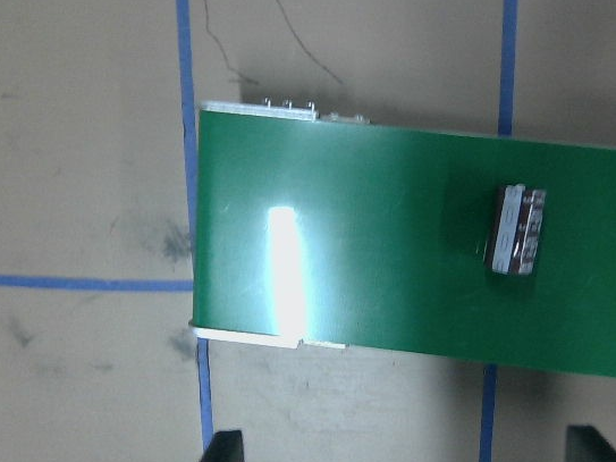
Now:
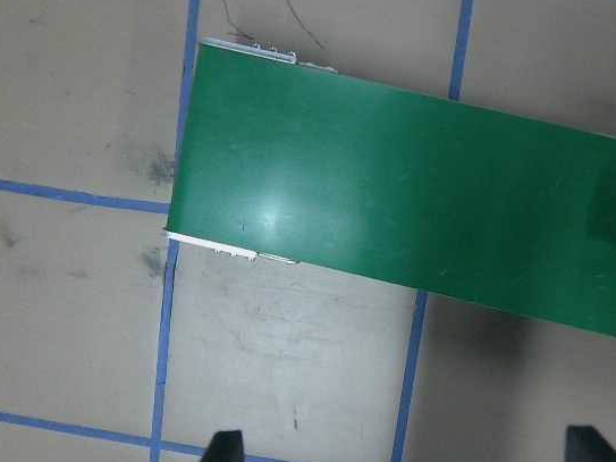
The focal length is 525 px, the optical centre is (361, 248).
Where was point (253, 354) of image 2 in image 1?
[307, 432]
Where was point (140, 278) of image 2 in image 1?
[171, 364]
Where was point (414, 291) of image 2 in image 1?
hidden
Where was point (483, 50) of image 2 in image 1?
[535, 60]
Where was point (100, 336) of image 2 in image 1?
[138, 429]
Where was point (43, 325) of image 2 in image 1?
[76, 423]
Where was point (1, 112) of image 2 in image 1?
out of view
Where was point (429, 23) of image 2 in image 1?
[465, 36]
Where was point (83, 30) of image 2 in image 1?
[64, 97]
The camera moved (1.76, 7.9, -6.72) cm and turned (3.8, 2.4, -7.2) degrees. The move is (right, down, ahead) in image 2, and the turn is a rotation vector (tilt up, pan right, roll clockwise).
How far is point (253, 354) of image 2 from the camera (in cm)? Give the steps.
Match in image 1: (307, 432)
Lens distortion: small
With the camera's turn undone = (307, 432) rotated by (-3.8, -2.4, 7.2) degrees = (257, 463)
Shift in y = 463 - 354 = 109 px
Pixels from centre = 463 - 248 = 215 px
Depth = (focal length * move down - pixels from centre * move ahead) / shift = (525 * 7.9 - 215 * (-6.72)) / 109 = (4147.5 - (-1444.8)) / 109 = 5592.3 / 109 = 51.3 cm
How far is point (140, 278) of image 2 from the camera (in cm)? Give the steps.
Match in image 1: (171, 364)
Lens distortion: small
With the camera's turn undone = (171, 364) rotated by (-3.8, -2.4, 7.2) degrees = (127, 376)
Shift in y = 376 - 278 = 98 px
Pixels from centre = 376 - 248 = 128 px
Depth = (focal length * move down - pixels from centre * move ahead) / shift = (525 * 7.9 - 128 * (-6.72)) / 98 = (4147.5 - (-860.16)) / 98 = 5007.66 / 98 = 51.1 cm
